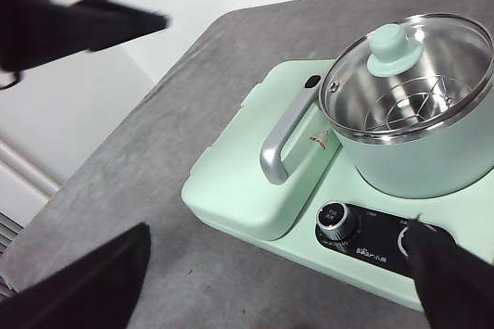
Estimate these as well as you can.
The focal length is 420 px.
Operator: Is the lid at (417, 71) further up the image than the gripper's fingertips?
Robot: Yes.
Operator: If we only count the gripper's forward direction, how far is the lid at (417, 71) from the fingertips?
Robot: About 0.252 m, forward only.
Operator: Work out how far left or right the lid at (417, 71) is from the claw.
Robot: Something like 0.120 m right.
